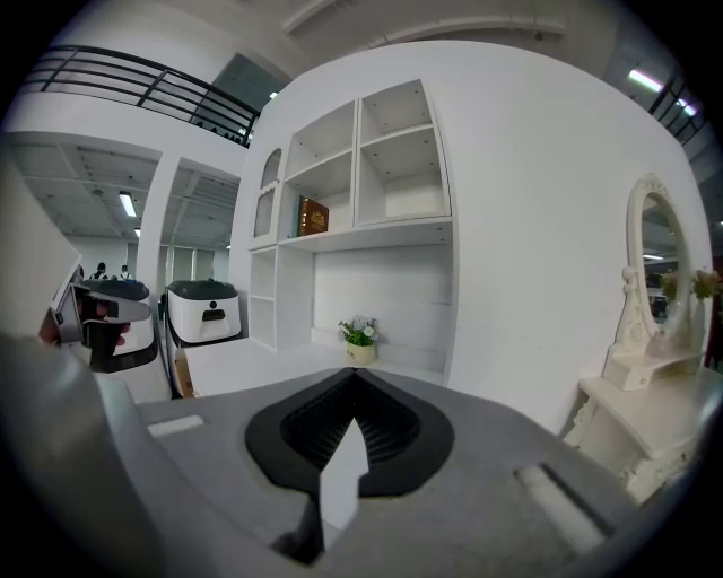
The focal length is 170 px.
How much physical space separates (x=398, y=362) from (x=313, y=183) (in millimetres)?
911

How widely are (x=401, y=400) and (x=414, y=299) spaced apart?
63.4 centimetres

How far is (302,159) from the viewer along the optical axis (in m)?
0.793

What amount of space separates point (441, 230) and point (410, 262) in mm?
230

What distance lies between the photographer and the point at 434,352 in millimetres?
604

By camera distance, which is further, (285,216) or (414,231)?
(285,216)

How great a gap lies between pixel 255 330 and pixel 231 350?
21.0 centimetres

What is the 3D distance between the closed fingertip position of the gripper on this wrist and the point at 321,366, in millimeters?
623

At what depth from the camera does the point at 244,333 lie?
140.3 centimetres

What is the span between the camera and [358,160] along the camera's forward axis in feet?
1.694

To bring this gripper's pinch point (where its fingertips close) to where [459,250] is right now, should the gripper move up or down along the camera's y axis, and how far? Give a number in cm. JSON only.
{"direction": "up", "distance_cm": 13.3}

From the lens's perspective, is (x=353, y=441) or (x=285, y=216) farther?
(x=285, y=216)

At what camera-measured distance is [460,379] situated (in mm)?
550

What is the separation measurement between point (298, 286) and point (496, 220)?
2.967 ft

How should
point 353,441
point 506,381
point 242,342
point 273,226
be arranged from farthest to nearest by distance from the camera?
1. point 242,342
2. point 273,226
3. point 506,381
4. point 353,441

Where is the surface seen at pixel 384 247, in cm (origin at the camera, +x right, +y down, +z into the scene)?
(11.2, -15.6, 73.5)

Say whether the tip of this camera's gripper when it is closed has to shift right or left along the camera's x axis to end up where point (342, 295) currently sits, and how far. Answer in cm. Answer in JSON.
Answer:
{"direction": "left", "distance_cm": 7.3}

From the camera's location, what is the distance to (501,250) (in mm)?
497

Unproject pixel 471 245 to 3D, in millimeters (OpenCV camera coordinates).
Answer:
(409, -138, 550)

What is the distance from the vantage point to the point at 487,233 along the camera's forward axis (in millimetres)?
519

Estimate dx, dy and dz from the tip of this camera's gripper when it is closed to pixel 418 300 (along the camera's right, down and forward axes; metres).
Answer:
(0.244, 0.016, 0.552)

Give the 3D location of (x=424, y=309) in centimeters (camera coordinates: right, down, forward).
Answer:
(25.7, 10.4, 64.6)

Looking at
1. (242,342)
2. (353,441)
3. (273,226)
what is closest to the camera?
(353,441)

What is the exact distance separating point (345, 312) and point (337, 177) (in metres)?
0.639

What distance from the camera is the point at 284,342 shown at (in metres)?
0.762

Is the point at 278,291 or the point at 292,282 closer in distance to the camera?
the point at 278,291

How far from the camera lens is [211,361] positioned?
1.774 feet
